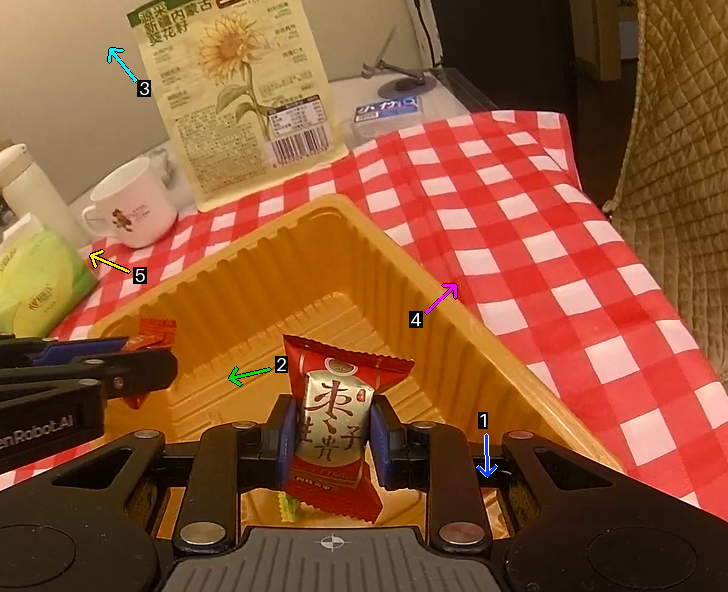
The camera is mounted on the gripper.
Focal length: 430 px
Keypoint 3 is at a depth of 89.7 centimeters.
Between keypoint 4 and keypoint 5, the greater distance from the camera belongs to keypoint 5.
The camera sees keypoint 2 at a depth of 30.6 centimeters.
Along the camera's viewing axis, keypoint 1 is 8.8 centimeters out.
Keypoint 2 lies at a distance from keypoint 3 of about 108.7 centimeters.
